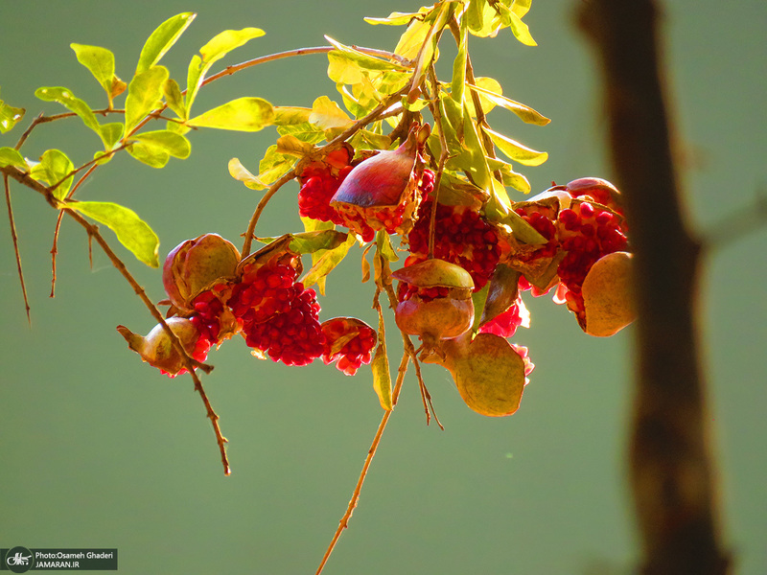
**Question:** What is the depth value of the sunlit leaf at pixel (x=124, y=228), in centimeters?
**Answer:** Roughly 50.3 cm

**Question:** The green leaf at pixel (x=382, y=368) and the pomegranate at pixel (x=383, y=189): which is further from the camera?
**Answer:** The green leaf

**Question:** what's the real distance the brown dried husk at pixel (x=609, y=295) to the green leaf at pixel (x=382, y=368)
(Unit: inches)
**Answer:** Roughly 5.4 in

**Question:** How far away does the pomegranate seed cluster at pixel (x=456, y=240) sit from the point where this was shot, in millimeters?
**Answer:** Roughly 567 mm

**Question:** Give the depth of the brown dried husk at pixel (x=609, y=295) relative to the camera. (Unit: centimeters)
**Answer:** Roughly 54.0 cm

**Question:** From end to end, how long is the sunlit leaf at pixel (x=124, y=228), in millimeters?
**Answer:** Roughly 47 mm

